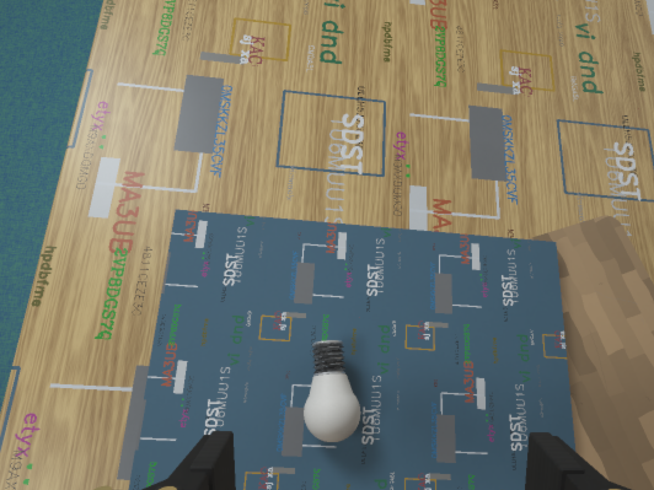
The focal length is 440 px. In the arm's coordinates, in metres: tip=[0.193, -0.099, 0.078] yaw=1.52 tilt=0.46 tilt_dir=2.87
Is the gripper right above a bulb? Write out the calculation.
Bulb: pixel (331, 396)
Going straight down, the gripper lands at: (347, 450)
Gap right in the picture ≈ -0.010 m
Gap up in the picture ≈ 0.027 m
Picture right, in the arm's axes = (cos(yaw), sin(yaw)) = (cos(1.52), sin(1.52)) = (0.051, 0.999)
Picture up, in the arm's axes = (-sin(yaw), cos(yaw)) = (-0.999, 0.051)
Move = gap right × picture right + gap up × picture up = -0.010 × (0.051, 0.999) + 0.027 × (-0.999, 0.051) = (-0.027, -0.009) m
Goal = tip + move = (0.193, -0.099) + (-0.027, -0.009) = (0.166, -0.108) m
Distance to move = √((-0.027)² + (-0.009)²) = 0.028 m
Lined up (within 0.02 m)? 0.028 ≥ 0.02, so no
